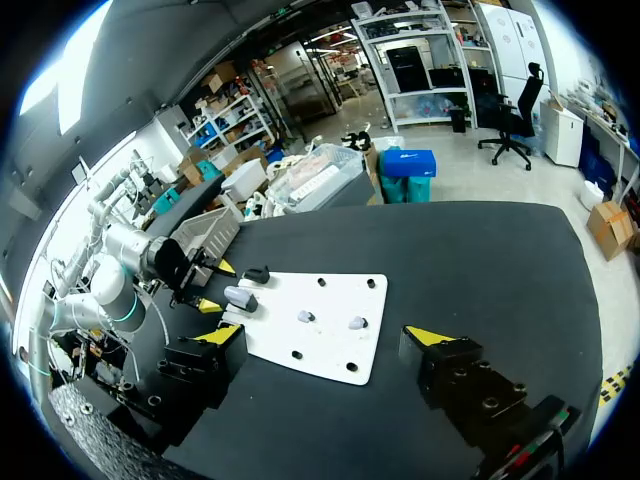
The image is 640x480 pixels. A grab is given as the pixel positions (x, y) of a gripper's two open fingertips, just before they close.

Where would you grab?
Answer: [[297, 322], [322, 320]]

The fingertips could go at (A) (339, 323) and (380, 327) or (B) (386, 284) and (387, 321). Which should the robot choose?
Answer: A

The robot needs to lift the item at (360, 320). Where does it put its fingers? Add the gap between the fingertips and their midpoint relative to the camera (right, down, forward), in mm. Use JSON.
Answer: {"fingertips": [[355, 315], [364, 336]], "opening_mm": 34, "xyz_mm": [46, 98, 260]}

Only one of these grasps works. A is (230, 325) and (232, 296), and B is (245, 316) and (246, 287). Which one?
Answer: B

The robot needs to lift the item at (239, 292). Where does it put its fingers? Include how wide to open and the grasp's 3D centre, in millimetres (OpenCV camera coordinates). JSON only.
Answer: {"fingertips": [[238, 313], [249, 289]], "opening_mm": 50, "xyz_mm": [-144, 90, 355]}

